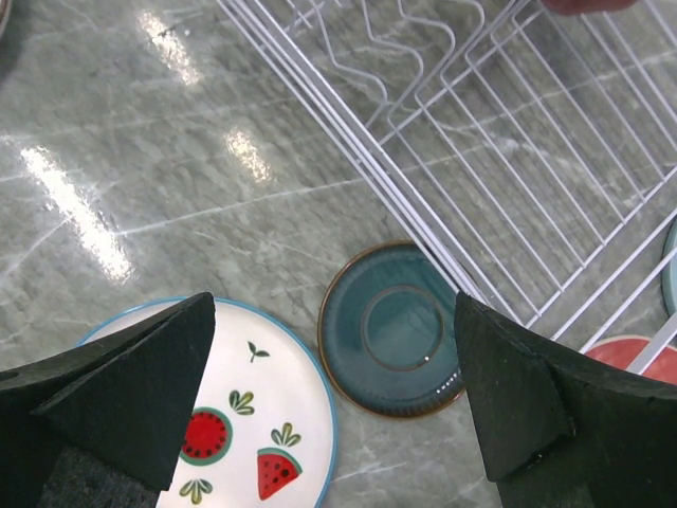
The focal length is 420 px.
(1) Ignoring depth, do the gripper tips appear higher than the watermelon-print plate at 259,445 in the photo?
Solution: yes
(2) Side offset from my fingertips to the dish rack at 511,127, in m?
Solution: right by 0.151 metres
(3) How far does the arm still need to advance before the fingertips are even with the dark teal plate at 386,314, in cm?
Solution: approx. 9.4 centimetres
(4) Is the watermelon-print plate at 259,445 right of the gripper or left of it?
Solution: left
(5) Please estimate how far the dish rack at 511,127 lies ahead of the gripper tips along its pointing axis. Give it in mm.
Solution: approx. 242 millimetres
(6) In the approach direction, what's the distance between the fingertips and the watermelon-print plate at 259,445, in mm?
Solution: approx. 5 millimetres
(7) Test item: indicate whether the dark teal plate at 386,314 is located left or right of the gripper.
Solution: right
